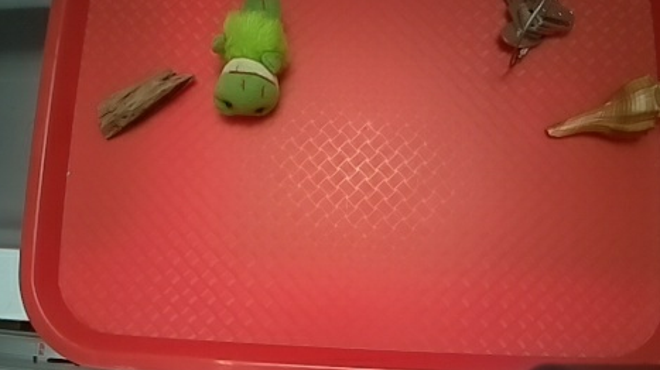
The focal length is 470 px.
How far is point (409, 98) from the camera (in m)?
0.30
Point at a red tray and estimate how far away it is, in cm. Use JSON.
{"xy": [382, 222], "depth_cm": 29.0}
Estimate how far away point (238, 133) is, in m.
0.30
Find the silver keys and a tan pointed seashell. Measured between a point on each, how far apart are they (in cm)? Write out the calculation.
Silver keys: at (533, 10), depth ≈ 29.3 cm
Tan pointed seashell: at (621, 110), depth ≈ 27.3 cm
Offset across the image ≈ 8.3 cm
Depth offset = 29.3 − 27.3 = 2.0 cm
Straight-line distance = √(offset across the image² + depth offset²) = √(8.3² + 2.0²) = 8.5 cm
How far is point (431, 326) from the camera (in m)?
0.28
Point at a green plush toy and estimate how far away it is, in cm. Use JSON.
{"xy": [250, 47], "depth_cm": 28.1}
